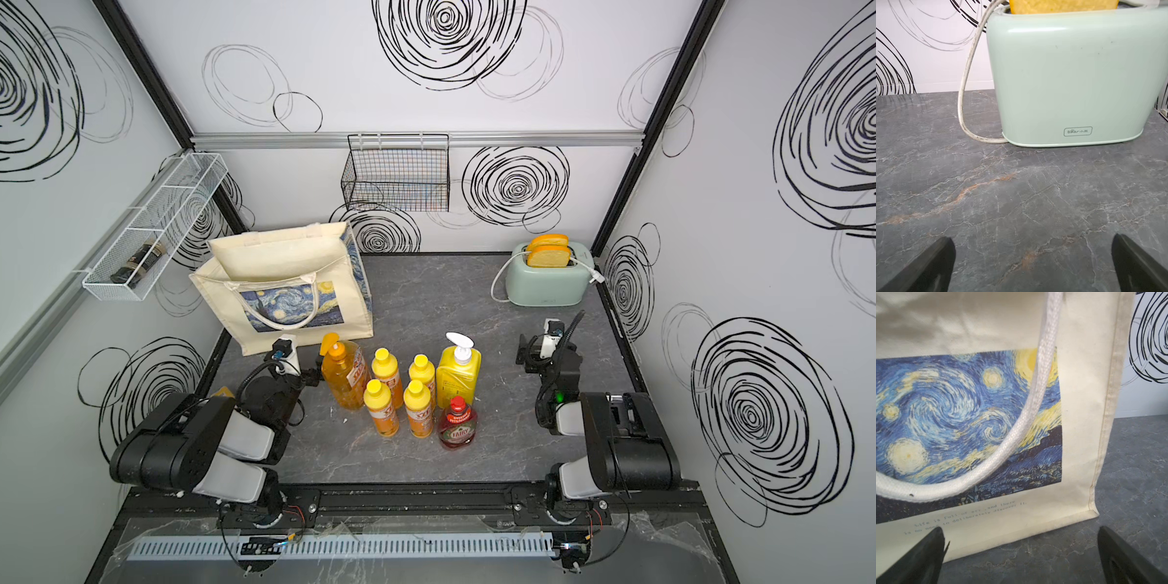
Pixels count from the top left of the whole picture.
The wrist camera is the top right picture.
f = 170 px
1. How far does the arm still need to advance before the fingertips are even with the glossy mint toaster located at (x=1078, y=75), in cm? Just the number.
13.3
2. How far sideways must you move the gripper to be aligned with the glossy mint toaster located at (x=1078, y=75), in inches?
right: 1.9
